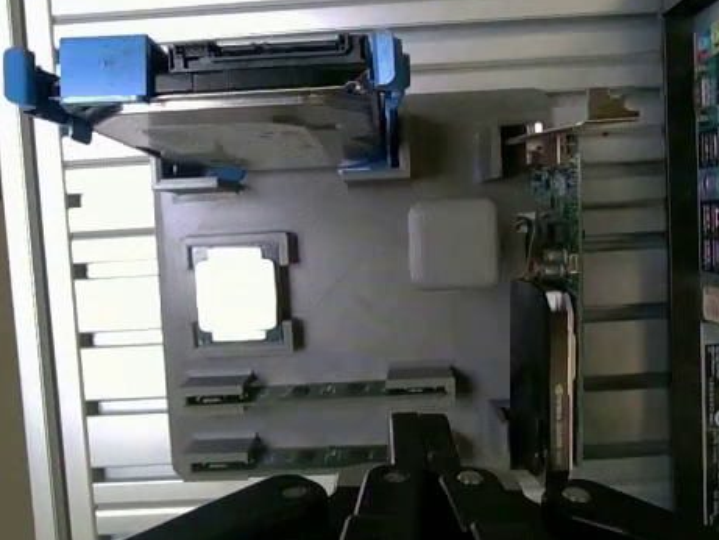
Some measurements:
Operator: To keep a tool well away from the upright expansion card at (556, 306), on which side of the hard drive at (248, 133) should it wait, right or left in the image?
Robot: Left
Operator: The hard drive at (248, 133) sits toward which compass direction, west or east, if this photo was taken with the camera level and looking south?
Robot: East
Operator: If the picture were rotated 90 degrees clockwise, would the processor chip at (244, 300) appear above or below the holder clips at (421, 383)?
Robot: Above
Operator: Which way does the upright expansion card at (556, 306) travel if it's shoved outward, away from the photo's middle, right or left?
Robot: Right
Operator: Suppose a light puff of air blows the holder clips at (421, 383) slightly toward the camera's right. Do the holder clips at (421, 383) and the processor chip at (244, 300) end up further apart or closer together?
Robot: Further apart
